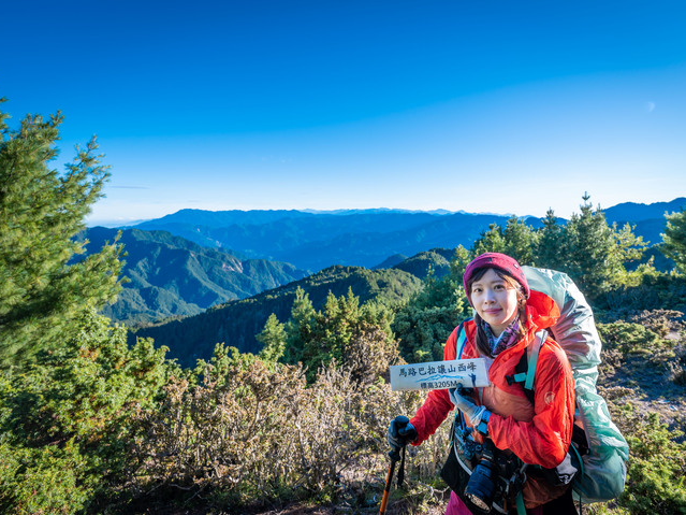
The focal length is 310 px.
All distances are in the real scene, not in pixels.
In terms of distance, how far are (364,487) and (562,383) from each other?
303cm

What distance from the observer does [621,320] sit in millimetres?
9965

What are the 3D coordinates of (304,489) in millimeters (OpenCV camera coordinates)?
(-445, 2774, 3737)

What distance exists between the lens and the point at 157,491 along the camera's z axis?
441 centimetres

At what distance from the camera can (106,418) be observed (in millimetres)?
4631

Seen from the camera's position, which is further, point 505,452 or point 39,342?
point 39,342

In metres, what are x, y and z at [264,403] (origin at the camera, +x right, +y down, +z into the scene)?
(-1.00, 1.91, 4.10)

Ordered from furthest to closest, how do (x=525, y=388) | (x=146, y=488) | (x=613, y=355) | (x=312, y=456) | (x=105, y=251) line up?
(x=105, y=251), (x=613, y=355), (x=146, y=488), (x=312, y=456), (x=525, y=388)

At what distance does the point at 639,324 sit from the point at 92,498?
41.8 feet

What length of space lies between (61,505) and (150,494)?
1.44 meters

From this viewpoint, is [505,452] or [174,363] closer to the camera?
[505,452]

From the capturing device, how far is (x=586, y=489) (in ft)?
5.61

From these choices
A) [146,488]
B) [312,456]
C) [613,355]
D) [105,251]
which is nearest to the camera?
[312,456]

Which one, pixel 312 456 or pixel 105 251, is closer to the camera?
pixel 312 456

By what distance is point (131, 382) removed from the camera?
5.18 m

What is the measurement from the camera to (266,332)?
3084 centimetres

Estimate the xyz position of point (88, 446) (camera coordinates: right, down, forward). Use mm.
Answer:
(-3548, 2656, 4534)

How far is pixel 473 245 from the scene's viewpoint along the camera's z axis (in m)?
31.0

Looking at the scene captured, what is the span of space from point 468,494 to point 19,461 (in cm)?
446

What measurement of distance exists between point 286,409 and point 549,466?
10.4ft

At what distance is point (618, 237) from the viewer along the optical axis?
21.5 metres

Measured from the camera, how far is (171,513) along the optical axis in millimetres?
4033

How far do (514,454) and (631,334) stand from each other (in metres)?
8.97
